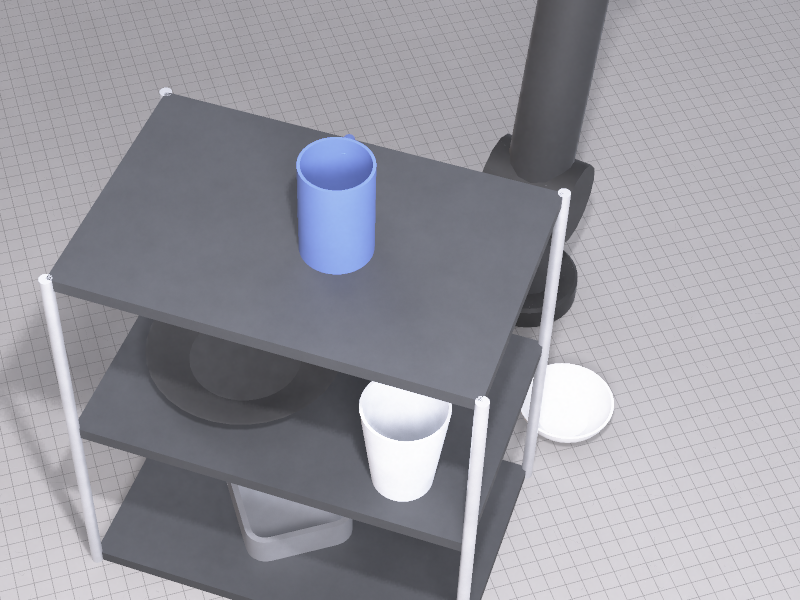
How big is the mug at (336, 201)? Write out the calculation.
Physical size ≈ 12.6 cm
Edge pixels: (336, 137), (336, 273)
Size in pixels = 273 − 137 = 136 px
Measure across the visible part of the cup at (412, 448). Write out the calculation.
Physical size ≈ 7.8 cm
Edge pixels: (364, 435), (439, 456)
Size in pixels = √((439 − 364)² + (456 − 435)²) = 78 px
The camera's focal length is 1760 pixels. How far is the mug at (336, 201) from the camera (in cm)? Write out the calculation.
Depth = focal length × physical size ÷ size in pixels = 1760 × 12.6 ÷ 136 = 163.1 cm
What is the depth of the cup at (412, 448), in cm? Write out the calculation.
Depth = focal length × physical size ÷ size in pixels = 1760 × 7.8 ÷ 78 = 176.0 cm
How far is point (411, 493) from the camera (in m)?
1.720
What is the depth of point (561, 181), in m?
2.049
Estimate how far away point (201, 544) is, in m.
1.959
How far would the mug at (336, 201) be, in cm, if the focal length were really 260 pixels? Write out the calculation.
Depth = focal length × physical size ÷ size in pixels = 260 × 12.6 ÷ 136 = 24.1 cm
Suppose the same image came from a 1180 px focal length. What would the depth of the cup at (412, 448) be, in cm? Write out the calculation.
Depth = focal length × physical size ÷ size in pixels = 1180 × 7.8 ÷ 78 = 118.0 cm
